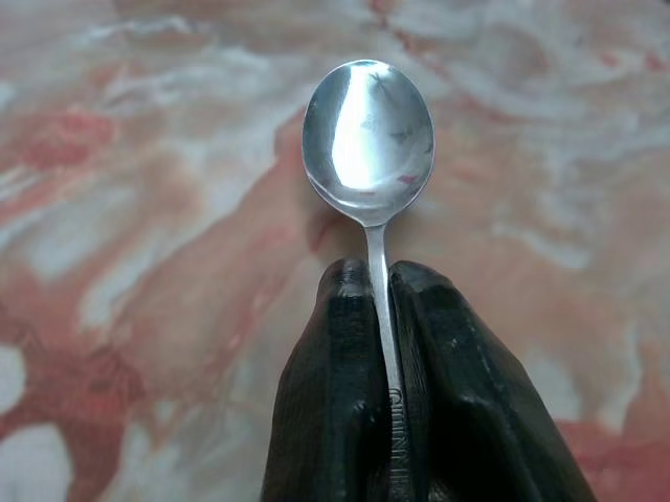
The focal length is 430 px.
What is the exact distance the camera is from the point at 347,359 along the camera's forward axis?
63 millimetres

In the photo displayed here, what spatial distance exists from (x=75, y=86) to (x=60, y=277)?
0.377 ft

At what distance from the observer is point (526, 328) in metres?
0.115

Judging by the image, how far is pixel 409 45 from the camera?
0.731 ft

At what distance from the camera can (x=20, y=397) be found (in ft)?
0.338

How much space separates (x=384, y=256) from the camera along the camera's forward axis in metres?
0.123

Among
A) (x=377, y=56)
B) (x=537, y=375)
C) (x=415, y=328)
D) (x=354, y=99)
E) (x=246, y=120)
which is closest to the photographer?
(x=415, y=328)

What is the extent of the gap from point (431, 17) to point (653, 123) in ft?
0.431

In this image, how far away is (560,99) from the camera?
0.625 ft

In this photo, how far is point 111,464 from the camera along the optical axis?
0.307 ft

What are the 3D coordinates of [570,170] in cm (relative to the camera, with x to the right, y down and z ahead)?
(8.9, -2.8, 15.8)

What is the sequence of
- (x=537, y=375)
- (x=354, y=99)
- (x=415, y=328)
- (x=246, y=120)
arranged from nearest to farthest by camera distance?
(x=415, y=328) → (x=537, y=375) → (x=354, y=99) → (x=246, y=120)

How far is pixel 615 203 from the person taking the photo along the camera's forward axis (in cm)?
14.7

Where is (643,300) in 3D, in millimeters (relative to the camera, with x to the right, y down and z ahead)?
(90, 16, 121)

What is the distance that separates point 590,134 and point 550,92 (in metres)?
0.033

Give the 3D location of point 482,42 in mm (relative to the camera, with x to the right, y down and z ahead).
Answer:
(80, -109, 226)

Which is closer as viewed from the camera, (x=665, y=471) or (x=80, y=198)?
(x=665, y=471)

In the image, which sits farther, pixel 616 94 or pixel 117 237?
pixel 616 94

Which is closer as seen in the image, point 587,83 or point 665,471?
point 665,471

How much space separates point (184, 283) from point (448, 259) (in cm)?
7.9

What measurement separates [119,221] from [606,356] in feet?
0.494

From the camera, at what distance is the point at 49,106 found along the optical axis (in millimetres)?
185

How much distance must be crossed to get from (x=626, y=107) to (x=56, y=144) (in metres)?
0.243
